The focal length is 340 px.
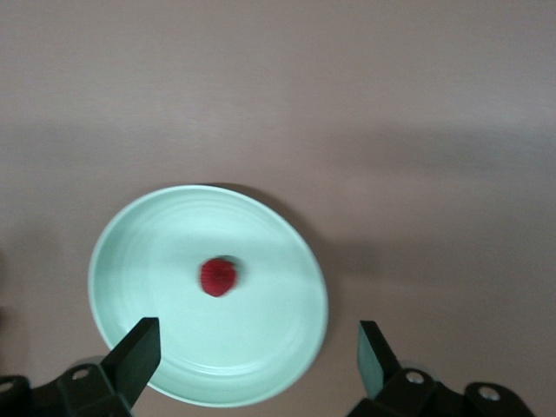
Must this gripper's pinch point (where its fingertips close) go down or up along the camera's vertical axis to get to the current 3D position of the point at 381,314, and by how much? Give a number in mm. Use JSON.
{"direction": "down", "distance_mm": 25}

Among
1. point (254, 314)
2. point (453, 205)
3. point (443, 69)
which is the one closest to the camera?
point (443, 69)

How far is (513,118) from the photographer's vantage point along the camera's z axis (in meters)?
0.243

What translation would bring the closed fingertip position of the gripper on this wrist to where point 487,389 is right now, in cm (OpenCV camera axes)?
(7.1, -1.1, -6.7)

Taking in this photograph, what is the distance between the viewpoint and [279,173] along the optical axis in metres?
0.270

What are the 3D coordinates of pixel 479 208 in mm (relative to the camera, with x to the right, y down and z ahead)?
(155, -3, 260)

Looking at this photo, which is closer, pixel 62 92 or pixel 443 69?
pixel 443 69

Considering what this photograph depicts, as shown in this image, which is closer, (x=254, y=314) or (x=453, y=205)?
(x=453, y=205)

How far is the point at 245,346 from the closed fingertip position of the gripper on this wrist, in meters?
0.151

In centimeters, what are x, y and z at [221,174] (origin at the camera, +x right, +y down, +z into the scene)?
(-4.8, -3.1, 27.5)

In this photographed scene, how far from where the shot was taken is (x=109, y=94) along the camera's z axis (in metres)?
0.270

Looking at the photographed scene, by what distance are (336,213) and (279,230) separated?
1.91 inches

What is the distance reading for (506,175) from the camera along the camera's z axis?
0.252m

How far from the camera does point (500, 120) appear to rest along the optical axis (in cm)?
24.4

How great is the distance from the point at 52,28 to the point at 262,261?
249 mm

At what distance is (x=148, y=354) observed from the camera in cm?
13.8

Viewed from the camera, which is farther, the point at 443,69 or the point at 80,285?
the point at 80,285

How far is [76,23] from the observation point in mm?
260

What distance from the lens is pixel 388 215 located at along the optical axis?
10.57 inches

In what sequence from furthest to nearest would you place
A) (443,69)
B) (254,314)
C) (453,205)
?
(254,314) > (453,205) > (443,69)

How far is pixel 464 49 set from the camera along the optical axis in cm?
23.6

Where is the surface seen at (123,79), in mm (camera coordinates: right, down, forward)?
(-125, -106, 266)

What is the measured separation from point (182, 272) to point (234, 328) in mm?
69

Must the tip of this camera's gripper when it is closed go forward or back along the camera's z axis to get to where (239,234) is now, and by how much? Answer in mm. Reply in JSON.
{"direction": "forward", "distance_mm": 115}

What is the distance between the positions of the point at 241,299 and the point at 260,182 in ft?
0.340

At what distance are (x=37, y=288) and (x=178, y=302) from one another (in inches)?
5.62

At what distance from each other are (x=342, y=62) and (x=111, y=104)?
0.610ft
